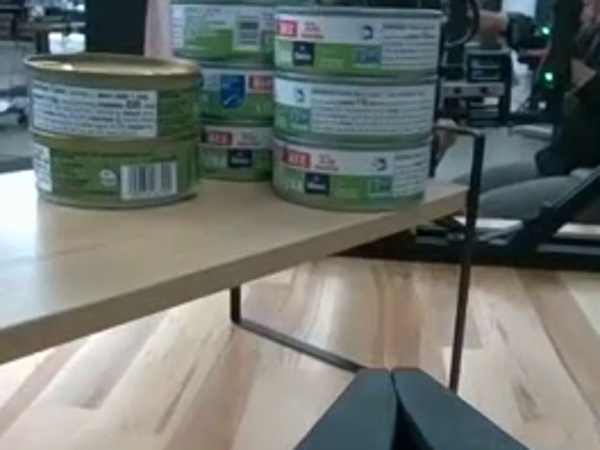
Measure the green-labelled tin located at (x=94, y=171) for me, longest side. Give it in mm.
I'd guess 77 mm.
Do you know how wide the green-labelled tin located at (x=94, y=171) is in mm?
Maybe 30 mm.
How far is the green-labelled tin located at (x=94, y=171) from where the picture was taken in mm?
The depth is 340 mm.
